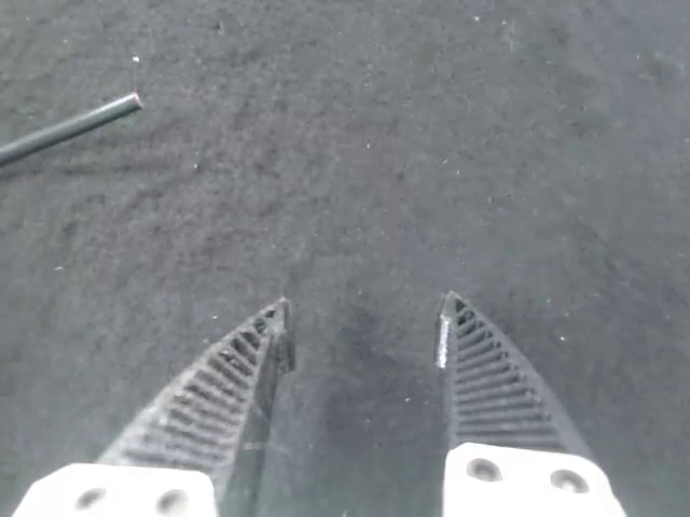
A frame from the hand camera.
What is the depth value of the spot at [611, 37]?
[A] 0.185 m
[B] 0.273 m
A
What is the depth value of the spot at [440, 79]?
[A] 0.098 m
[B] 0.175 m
B
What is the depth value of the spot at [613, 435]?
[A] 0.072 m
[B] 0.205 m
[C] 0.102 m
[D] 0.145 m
D
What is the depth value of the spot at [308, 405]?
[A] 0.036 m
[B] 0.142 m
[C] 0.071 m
B
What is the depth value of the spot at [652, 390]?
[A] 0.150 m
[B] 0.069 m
A
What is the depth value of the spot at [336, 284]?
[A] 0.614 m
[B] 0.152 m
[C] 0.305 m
B
